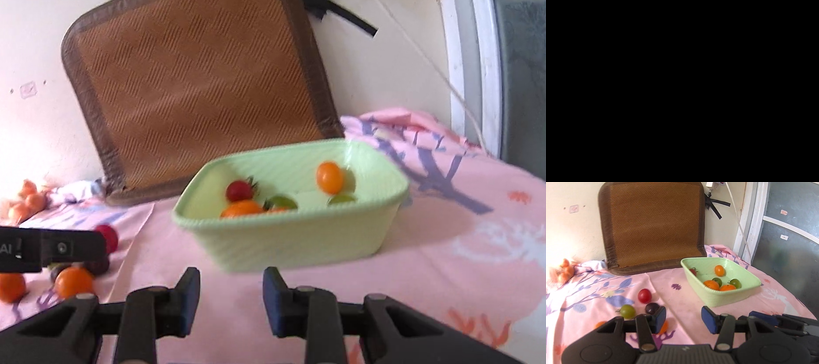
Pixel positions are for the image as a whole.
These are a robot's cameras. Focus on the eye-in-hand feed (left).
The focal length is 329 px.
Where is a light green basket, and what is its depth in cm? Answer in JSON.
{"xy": [303, 241], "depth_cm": 21.1}
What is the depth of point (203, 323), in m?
0.198
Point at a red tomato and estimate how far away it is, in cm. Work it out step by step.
Location: (239, 190)
Opposite edges: (226, 192), (255, 187)
Apparent span = sqrt((255 - 226)**2 + (192 - 187)**2) = 29 px
Physical span ~ 3.1 cm
Depth = focal length * physical span / apparent span = 329 * 3.1 / 29 = 35.2 cm
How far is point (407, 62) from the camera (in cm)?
46.5
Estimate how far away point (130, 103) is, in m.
0.482
